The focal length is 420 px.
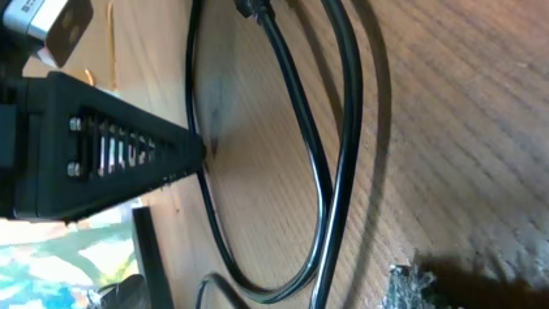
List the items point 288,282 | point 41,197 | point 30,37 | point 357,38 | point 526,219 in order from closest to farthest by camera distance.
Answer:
point 526,219 < point 357,38 < point 288,282 < point 41,197 < point 30,37

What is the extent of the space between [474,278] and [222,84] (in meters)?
0.141

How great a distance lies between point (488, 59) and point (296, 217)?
0.275 feet

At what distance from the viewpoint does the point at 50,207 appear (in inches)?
6.93

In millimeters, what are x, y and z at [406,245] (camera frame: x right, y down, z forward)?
(28, 20, 92)

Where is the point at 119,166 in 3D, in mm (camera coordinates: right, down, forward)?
(-75, 6, 204)

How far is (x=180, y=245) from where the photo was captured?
0.342 metres

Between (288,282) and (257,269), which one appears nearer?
(288,282)

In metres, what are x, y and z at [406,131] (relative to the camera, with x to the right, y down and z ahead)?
(0.027, -0.005, 0.088)

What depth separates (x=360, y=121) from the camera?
3.92 inches

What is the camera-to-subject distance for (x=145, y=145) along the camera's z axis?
8.44 inches

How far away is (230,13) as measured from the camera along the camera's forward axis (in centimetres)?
17.2

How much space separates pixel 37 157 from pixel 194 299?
0.179 m

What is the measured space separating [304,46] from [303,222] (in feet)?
0.179

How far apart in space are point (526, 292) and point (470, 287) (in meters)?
0.011

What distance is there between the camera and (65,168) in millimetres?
185

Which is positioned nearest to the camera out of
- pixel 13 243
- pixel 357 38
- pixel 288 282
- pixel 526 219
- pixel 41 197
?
pixel 526 219

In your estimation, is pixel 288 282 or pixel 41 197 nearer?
pixel 288 282

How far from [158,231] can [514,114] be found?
0.430 metres

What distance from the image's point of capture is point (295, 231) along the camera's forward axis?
141 mm

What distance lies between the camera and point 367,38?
0.313 feet

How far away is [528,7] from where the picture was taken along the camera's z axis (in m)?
0.061
